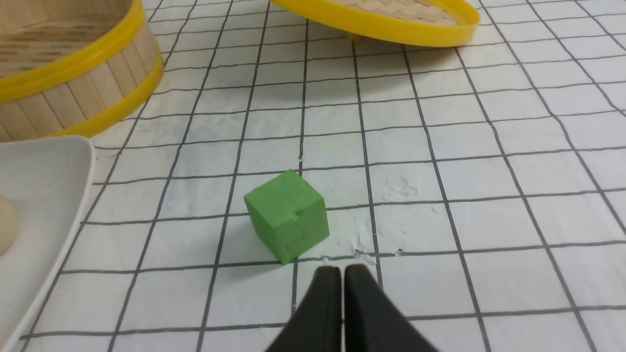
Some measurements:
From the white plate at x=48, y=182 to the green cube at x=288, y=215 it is 0.20 m.
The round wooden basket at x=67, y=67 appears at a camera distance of 0.35 m.
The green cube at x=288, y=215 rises 0.04 m from the table.
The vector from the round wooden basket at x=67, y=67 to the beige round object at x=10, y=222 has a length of 0.13 m.
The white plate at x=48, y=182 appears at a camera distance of 0.33 m.
